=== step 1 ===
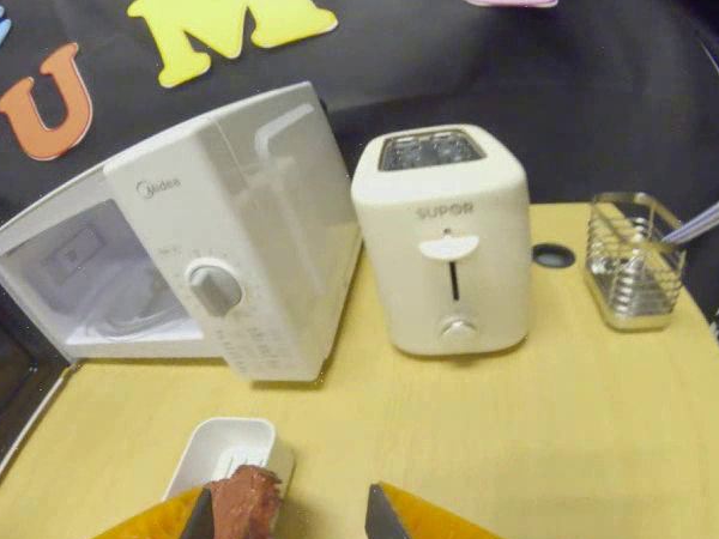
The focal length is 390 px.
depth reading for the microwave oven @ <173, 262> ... 25 cm
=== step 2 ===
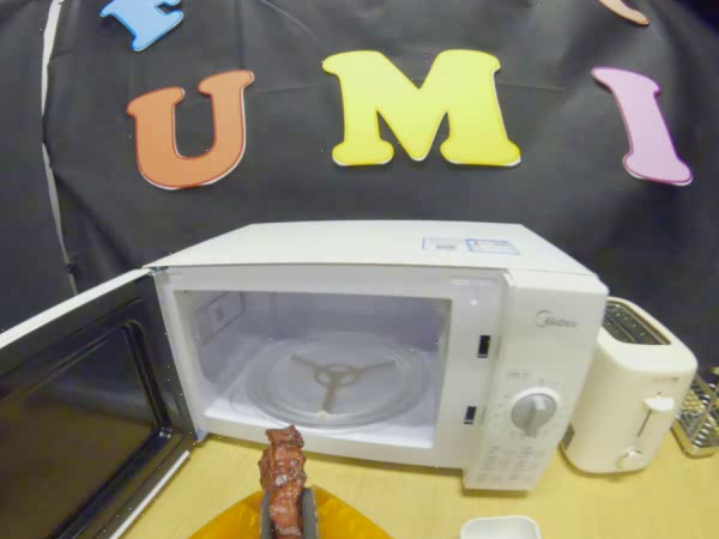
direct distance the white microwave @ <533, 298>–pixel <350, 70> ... 65 cm
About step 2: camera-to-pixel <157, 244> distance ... 83 cm
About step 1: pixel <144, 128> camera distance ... 64 cm
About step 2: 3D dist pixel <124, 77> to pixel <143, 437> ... 95 cm
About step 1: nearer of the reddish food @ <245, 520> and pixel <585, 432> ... The reddish food @ <245, 520>
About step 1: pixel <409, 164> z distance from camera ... 33 cm
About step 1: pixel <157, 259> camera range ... 25 cm
